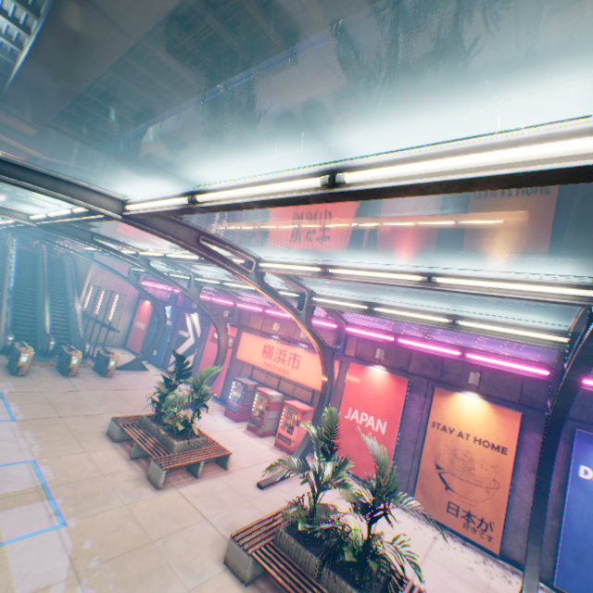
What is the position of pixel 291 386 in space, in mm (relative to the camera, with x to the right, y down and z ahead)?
(-259, 4592, 15070)

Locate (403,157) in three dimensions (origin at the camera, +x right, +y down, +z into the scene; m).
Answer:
(0.84, -1.09, 2.33)

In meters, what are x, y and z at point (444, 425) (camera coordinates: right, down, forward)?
(5.32, 4.65, 10.66)

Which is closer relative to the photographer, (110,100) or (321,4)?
(321,4)

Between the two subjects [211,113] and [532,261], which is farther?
[532,261]

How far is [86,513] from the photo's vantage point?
23.1 feet

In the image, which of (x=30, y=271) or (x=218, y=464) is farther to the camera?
(x=30, y=271)

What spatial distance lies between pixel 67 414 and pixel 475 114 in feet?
66.2

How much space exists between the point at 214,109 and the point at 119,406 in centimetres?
1711

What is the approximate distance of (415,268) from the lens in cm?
3359

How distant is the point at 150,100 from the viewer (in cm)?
1584

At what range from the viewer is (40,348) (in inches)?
744

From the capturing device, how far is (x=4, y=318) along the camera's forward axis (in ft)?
60.7

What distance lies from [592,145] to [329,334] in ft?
42.8

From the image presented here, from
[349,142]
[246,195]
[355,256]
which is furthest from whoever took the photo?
[355,256]

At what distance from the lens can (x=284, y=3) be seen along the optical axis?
32.0ft

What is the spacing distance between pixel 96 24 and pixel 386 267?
3161cm

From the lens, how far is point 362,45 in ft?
38.4

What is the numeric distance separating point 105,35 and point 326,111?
8.74 m

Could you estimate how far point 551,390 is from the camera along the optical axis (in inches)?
333

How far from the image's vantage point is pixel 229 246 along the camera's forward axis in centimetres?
766

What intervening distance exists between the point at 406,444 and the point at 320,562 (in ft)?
20.9

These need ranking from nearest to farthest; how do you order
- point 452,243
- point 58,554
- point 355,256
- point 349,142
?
1. point 58,554
2. point 349,142
3. point 452,243
4. point 355,256
